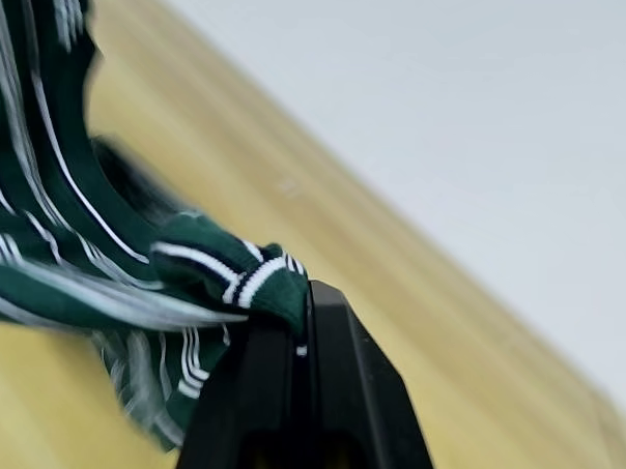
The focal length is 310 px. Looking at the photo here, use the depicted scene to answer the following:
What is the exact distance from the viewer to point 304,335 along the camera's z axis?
65 millimetres

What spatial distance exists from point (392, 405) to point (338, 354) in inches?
0.53

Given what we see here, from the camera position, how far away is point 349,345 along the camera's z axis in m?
0.063

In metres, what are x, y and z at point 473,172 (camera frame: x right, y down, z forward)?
(0.249, -0.096, 0.496)

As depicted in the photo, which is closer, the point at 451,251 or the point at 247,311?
the point at 247,311

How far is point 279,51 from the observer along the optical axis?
0.599m

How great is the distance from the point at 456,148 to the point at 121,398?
51.6 cm

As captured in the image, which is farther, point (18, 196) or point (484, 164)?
point (484, 164)

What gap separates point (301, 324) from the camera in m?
0.066

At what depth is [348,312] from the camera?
0.237ft

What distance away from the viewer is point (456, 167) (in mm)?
506

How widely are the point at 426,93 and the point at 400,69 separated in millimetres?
55

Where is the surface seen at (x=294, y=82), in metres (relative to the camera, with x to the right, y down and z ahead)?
(-0.033, -0.281, 0.601)

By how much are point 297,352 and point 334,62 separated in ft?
1.920

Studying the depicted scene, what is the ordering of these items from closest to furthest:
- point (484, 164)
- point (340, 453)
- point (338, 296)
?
1. point (340, 453)
2. point (338, 296)
3. point (484, 164)

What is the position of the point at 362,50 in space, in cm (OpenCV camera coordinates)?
(7.9, -29.6, 52.5)

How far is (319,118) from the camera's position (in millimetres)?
599

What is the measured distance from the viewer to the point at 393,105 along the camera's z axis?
52.5cm

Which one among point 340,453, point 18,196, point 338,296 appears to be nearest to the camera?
point 340,453

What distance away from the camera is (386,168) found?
0.560 meters

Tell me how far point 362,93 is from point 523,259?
37.4 centimetres

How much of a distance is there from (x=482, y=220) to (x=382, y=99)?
0.832ft

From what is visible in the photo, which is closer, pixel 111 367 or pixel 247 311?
pixel 247 311
